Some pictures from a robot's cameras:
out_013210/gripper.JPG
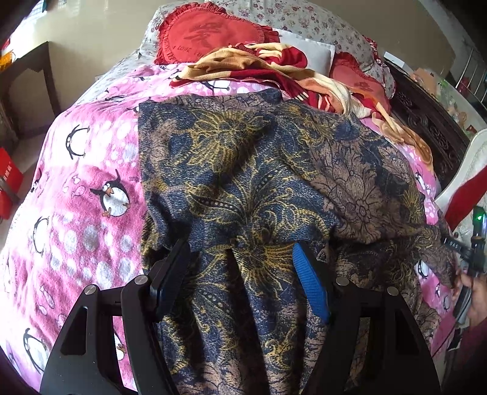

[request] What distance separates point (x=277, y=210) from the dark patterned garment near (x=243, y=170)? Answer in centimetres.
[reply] Taking depth into account, point (x=277, y=210) and the dark patterned garment near (x=243, y=170) are 4.8 cm apart.
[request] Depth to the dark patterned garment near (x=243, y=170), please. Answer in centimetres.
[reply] The depth of the dark patterned garment near (x=243, y=170) is 17.6 cm.
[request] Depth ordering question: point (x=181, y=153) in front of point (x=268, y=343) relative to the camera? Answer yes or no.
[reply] no
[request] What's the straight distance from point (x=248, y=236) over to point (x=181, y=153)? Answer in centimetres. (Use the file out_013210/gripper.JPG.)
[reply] Point (x=181, y=153) lies at a distance from point (x=248, y=236) of about 10.2 cm.
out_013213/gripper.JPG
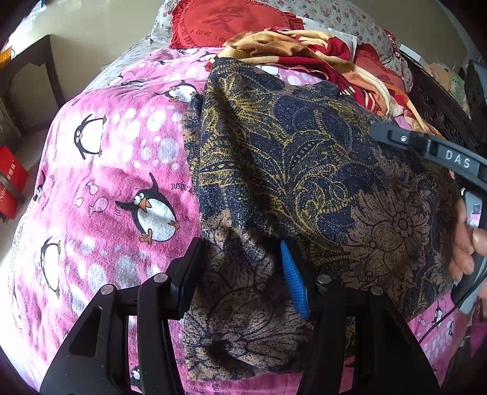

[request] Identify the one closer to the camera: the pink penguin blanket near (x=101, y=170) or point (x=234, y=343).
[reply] The pink penguin blanket near (x=101, y=170) and point (x=234, y=343) differ in depth, and the closer of them is point (x=234, y=343).
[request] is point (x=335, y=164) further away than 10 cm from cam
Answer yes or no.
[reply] yes
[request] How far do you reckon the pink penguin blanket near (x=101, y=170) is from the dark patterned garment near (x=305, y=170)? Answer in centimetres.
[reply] Between the pink penguin blanket near (x=101, y=170) and the dark patterned garment near (x=305, y=170), the distance is 17.9 cm.
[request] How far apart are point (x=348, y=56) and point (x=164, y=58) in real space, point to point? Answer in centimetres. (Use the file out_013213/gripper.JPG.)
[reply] The distance separating point (x=348, y=56) and point (x=164, y=58) is roughly 38.1 cm.
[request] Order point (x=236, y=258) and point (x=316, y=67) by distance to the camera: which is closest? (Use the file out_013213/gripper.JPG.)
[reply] The nearer to the camera, of point (x=236, y=258) and point (x=316, y=67), is point (x=236, y=258).
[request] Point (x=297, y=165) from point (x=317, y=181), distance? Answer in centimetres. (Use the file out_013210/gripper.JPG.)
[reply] The segment joining point (x=297, y=165) and point (x=317, y=181) has a length of 2.7 cm.
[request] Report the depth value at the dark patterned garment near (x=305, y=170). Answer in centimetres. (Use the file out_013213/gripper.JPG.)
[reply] As far as I can tell, the dark patterned garment near (x=305, y=170) is 13.5 cm from the camera.
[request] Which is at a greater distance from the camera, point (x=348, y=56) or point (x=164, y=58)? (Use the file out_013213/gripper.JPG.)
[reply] For point (x=348, y=56) versus point (x=164, y=58), the deeper object is point (x=164, y=58).
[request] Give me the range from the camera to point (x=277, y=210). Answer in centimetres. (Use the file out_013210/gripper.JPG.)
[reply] As far as I can tell, point (x=277, y=210) is 16.8 cm from the camera.
